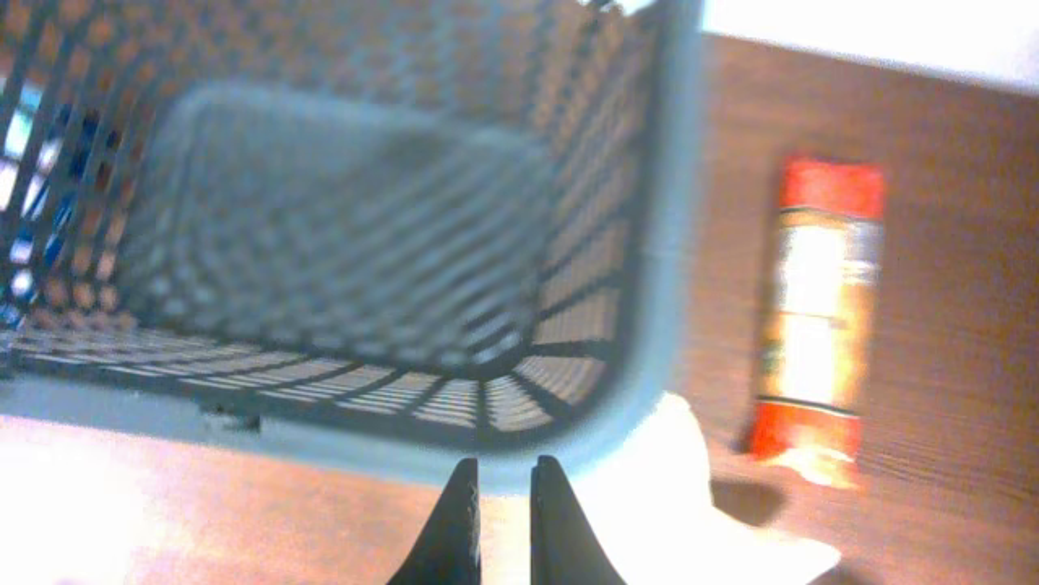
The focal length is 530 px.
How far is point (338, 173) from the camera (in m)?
0.47
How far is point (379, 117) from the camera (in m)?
0.48
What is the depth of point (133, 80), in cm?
41.5
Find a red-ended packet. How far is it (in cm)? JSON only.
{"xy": [806, 436], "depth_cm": 44.7}
